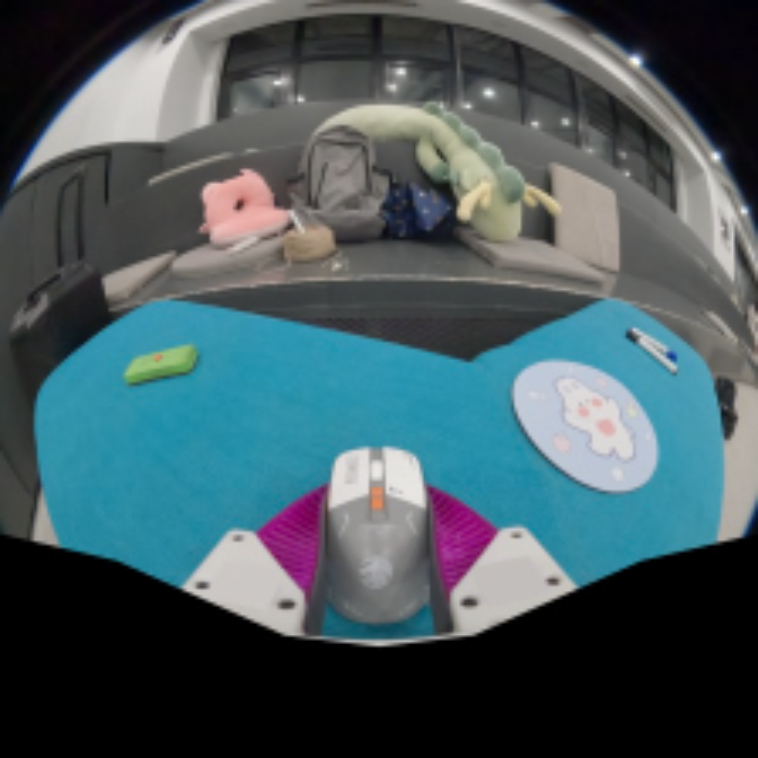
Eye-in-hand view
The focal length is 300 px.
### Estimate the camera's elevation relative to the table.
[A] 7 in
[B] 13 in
[A] 7 in

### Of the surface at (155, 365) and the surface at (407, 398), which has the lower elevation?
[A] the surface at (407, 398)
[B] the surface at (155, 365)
[A] the surface at (407, 398)

